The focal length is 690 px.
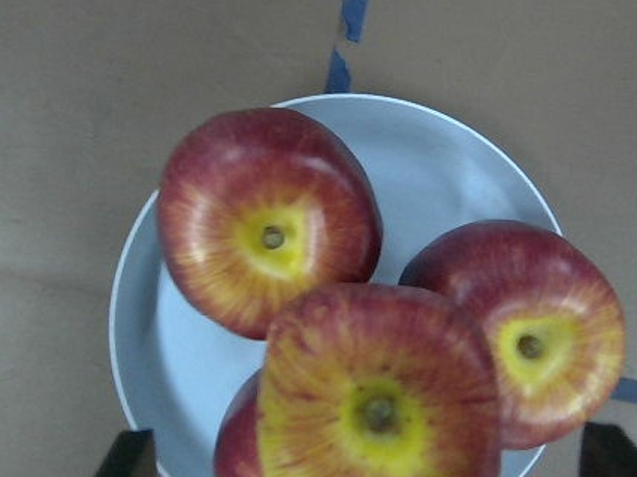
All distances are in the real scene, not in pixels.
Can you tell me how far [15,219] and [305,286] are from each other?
0.134 meters

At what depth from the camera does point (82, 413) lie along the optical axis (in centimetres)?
28.8

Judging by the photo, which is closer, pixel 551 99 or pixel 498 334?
pixel 498 334

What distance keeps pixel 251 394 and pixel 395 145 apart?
110mm

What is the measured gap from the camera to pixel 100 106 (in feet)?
0.893

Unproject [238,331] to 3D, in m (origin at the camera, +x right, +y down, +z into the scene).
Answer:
(-0.025, 0.029, 0.219)

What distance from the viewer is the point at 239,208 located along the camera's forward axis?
20.8 cm

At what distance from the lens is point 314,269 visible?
214 millimetres

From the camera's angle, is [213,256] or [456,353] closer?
[456,353]

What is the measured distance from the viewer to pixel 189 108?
0.900ft

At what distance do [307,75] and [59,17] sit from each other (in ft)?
0.328

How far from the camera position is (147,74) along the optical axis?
271 millimetres

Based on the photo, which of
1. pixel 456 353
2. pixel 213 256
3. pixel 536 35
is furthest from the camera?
pixel 536 35

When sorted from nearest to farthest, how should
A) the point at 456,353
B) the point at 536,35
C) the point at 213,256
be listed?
the point at 456,353 < the point at 213,256 < the point at 536,35

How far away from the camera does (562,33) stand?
280 mm

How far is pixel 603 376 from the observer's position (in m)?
0.225

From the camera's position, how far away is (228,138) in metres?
0.210

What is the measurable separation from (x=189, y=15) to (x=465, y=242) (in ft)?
0.456

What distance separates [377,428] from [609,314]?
0.334ft

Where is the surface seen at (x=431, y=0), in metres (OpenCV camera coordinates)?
(0.045, -0.096, 0.274)

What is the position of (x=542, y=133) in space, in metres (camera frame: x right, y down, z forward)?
(0.092, -0.043, 0.285)

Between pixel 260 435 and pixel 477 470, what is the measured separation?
51mm

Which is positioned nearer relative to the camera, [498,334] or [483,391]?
[483,391]
